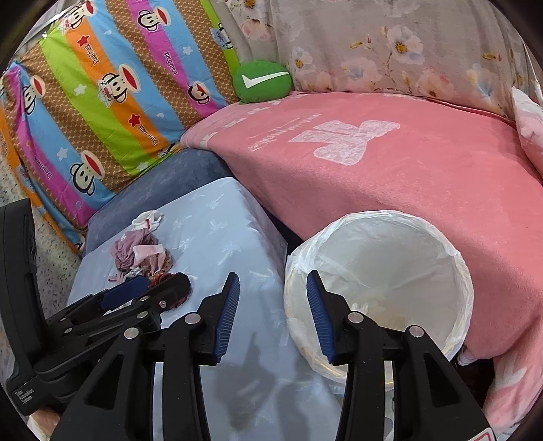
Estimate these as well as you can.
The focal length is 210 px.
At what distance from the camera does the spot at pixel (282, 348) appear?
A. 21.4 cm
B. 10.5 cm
A
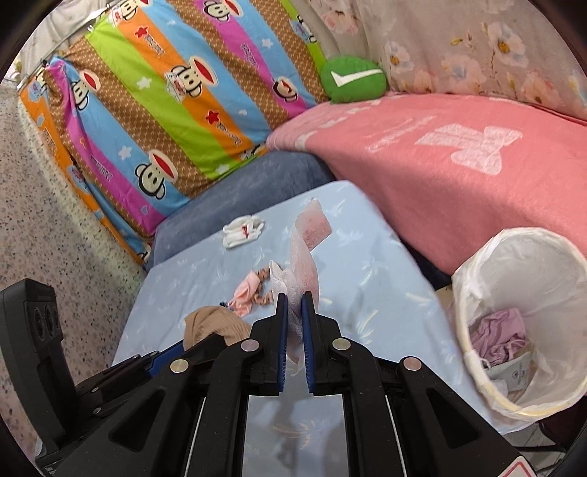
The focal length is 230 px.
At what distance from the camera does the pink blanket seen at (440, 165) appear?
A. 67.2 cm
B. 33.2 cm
B
